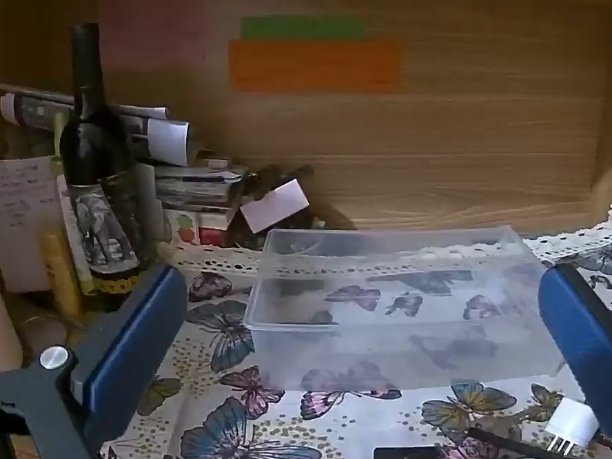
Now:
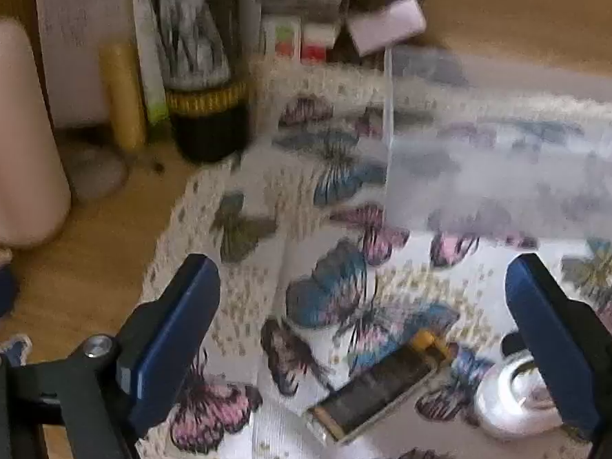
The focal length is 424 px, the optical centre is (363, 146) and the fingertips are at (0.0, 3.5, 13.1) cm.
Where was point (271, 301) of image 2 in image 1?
[168, 444]
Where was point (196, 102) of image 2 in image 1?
[114, 283]
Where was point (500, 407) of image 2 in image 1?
out of view
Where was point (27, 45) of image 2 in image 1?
out of view
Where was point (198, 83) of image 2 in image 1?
[113, 269]
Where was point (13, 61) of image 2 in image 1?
out of view
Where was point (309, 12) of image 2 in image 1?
[201, 205]
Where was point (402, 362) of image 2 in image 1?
out of view
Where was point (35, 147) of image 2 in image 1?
out of view
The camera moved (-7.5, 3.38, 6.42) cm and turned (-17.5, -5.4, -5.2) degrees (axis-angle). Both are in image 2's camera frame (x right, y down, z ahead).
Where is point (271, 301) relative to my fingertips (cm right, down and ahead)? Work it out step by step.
Same point in image 1: (168, 444)
Lens distortion: too large to triangulate
Depth by eye ≈ 21.9 cm
Right of the camera ≈ -5.1 cm
Down from the camera ≈ 8.5 cm
From the fingertips = (right, down, depth) − fingertips = (-5.1, 8.5, 21.9) − (0.0, 3.5, 13.1) = (-5.1, 5.0, 8.8) cm
Between the fingers? no
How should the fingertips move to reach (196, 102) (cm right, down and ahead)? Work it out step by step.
Same point in image 1: (114, 283)
Lens distortion: too large to triangulate
Depth by eye ≈ 30.0 cm
Right of the camera ≈ -12.5 cm
Down from the camera ≈ -3.3 cm
From the fingertips = (right, down, depth) − fingertips = (-12.5, -3.3, 30.0) − (0.0, 3.5, 13.1) = (-12.5, -6.8, 16.9) cm
Between the fingers? no
